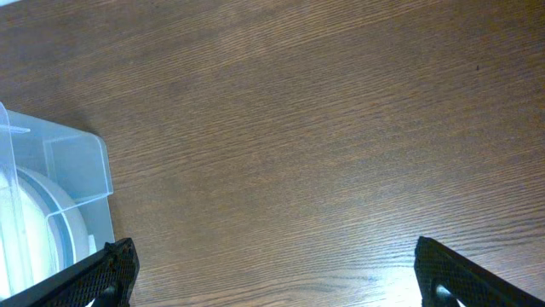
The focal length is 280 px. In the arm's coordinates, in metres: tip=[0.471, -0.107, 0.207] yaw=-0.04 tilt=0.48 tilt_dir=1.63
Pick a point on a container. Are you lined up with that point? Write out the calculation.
Container: pixel (52, 193)
Where the gripper would land: (280, 193)
Offset right in the picture: about -0.230 m
Offset up in the picture: about 0.001 m
Picture right, in the arm's axes = (cos(yaw), sin(yaw)) = (cos(-0.04), sin(-0.04)) = (0.999, -0.040)
Picture up, in the arm's axes = (-sin(yaw), cos(yaw)) = (0.040, 0.999)
Move = offset right * picture right + offset up * picture up = -0.230 * (0.999, -0.040) + 0.001 * (0.040, 0.999) = (-0.230, 0.010) m
New position = tip + move = (0.471, -0.107) + (-0.230, 0.010) = (0.241, -0.097) m
Distance to move = sqrt((-0.230)^2 + 0.010^2) = 0.230 m
Lined up (within 0.02 m)? 0.230 >= 0.02, so no
